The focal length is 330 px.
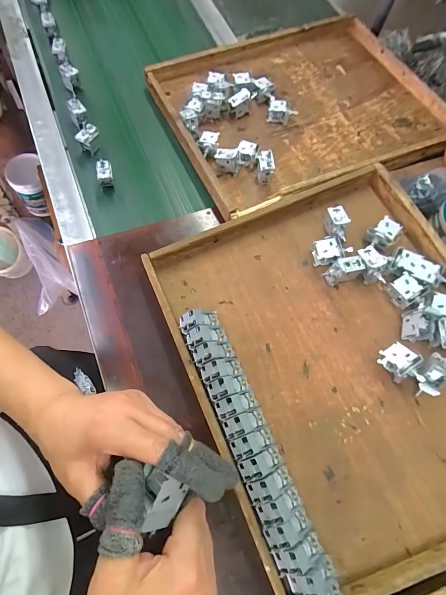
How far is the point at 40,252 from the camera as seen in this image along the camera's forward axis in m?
0.859

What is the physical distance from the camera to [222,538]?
378 millimetres

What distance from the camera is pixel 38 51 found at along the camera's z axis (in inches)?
27.55

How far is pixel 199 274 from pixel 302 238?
0.169m

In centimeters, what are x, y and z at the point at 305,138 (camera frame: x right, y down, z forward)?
(14.7, -28.6, 64.9)

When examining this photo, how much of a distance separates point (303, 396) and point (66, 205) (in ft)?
1.605

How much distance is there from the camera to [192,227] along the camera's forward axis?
0.560 metres

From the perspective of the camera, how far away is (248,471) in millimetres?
361

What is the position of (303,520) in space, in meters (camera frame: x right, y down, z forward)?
(0.091, 0.254, 0.359)

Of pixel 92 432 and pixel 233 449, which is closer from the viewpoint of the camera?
pixel 92 432

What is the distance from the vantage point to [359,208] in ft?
1.789

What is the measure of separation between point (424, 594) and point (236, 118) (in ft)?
2.457

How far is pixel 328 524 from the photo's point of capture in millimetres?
377

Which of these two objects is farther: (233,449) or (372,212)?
(372,212)

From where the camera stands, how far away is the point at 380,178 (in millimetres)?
539

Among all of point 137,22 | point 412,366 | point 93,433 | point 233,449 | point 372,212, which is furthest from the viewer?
point 137,22

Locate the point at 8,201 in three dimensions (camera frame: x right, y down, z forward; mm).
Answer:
(-506, -222, 771)

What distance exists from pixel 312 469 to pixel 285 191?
16.43 inches

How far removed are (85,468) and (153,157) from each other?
0.678 m

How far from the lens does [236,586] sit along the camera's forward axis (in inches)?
14.11

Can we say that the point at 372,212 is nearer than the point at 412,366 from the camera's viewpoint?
No

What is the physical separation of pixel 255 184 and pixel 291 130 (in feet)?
0.480

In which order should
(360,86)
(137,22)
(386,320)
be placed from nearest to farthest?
(386,320) < (360,86) < (137,22)
